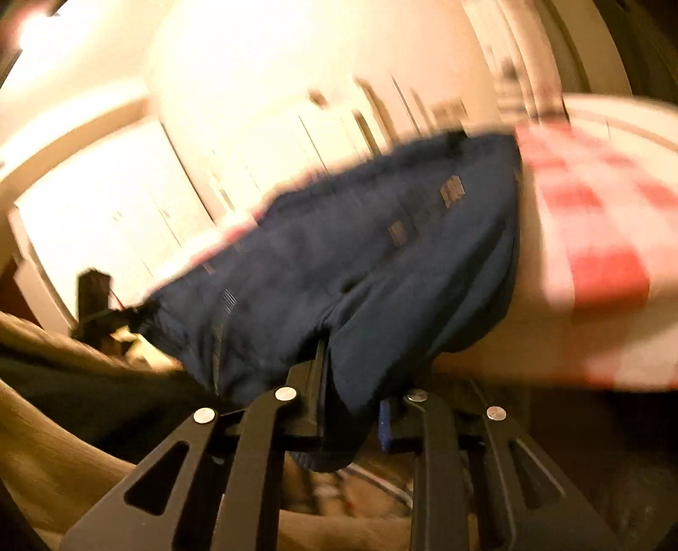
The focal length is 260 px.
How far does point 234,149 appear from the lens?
1.653m

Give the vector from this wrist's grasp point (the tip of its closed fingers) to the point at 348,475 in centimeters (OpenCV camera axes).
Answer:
(0.7, 15.3, 7.3)

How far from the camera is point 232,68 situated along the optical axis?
1265mm

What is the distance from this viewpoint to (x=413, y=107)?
1.070 m

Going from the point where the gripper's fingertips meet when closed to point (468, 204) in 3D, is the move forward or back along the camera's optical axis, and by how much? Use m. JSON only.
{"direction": "forward", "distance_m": 0.049}

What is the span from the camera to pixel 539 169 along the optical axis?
22.1 cm

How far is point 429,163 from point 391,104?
1.090 meters

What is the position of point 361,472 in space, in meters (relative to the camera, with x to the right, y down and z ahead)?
(0.020, 0.188, 0.206)

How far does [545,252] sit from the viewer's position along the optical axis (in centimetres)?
12.7

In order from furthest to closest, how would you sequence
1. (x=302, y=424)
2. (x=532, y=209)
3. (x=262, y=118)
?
(x=262, y=118), (x=532, y=209), (x=302, y=424)

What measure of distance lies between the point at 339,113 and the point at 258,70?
2.278 ft

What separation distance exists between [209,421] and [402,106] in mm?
1429

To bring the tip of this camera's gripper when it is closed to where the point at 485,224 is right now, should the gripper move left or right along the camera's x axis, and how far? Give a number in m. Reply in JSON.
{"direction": "right", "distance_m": 0.090}

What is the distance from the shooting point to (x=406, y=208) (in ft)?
0.750

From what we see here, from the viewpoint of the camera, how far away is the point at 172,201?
2017 mm

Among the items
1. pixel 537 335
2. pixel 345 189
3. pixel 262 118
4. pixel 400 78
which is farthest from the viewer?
pixel 262 118

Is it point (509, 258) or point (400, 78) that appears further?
point (400, 78)

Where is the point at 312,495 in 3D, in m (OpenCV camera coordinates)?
(-0.025, 0.192, 0.174)

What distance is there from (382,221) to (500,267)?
12.9cm

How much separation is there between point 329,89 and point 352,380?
1548mm

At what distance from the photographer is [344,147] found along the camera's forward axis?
134.2 cm

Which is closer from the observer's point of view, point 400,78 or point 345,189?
point 345,189

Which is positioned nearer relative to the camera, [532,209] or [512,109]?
[532,209]

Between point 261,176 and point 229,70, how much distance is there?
88.8 centimetres

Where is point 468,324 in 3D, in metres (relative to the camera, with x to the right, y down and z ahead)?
(0.054, 0.019, 0.101)

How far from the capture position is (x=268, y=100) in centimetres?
135.9

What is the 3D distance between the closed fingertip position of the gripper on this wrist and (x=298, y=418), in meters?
0.056
